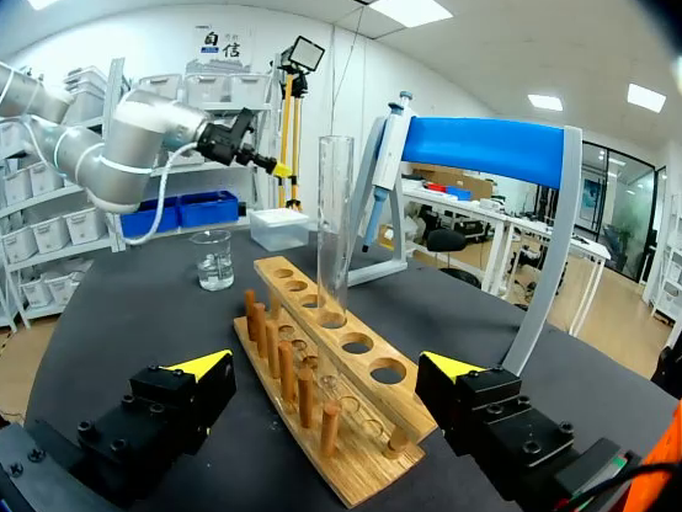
I need the depth offset of the spot at pixel <427, 64> relative to the spot at pixel <303, 356>, please.
a) 8.49 m
b) 4.76 m
c) 2.67 m
=> c) 2.67 m
I'd like to know which is nearer the camera: the spot at pixel <548, 225> or the spot at pixel <291, 132>.
a) the spot at pixel <291, 132>
b) the spot at pixel <548, 225>
=> b) the spot at pixel <548, 225>
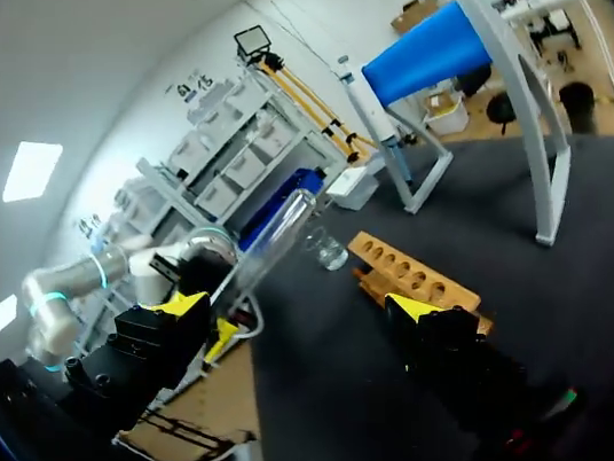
I need the depth offset of the spot at pixel <284, 188> relative to the spot at pixel <372, 407>, please.
a) 3.69 m
b) 1.19 m
c) 6.49 m
d) 2.10 m
=> d) 2.10 m
I'd like to know which is nearer the camera: the spot at pixel <363, 24> or the spot at pixel <427, 244>.
a) the spot at pixel <427, 244>
b) the spot at pixel <363, 24>
=> a) the spot at pixel <427, 244>
